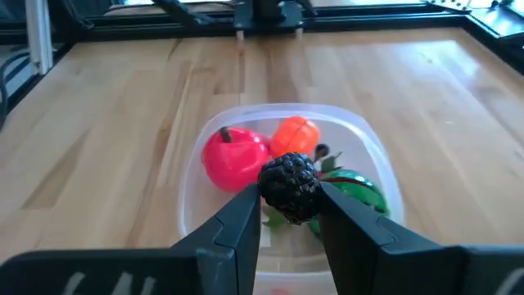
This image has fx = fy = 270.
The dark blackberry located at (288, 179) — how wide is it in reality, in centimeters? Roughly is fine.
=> roughly 2 cm
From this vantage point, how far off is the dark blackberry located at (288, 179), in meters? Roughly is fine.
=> 0.10 m.
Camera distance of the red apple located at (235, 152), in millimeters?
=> Roughly 215 mm.
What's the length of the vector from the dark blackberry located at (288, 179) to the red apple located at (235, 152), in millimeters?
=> Around 118 mm.
